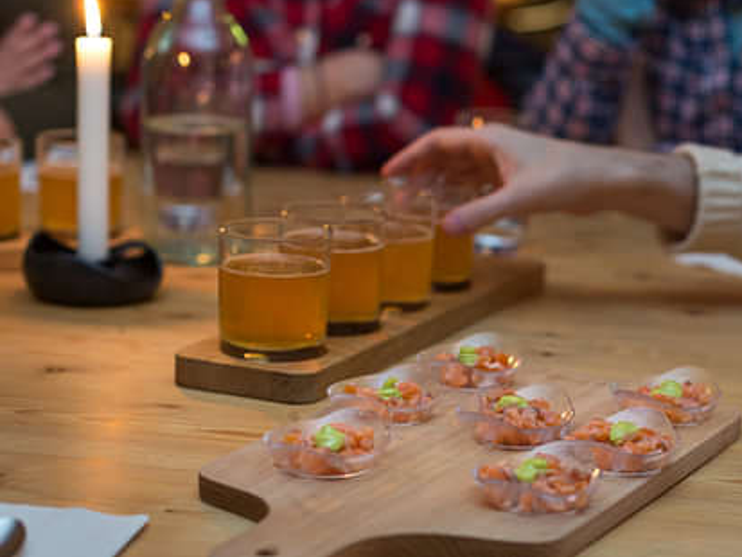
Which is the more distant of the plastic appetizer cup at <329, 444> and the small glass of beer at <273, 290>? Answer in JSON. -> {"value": "small glass of beer"}
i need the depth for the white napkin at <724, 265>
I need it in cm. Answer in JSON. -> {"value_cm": 141.4}
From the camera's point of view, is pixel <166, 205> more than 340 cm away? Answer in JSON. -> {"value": false}
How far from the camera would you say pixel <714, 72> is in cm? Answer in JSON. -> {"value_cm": 183.1}
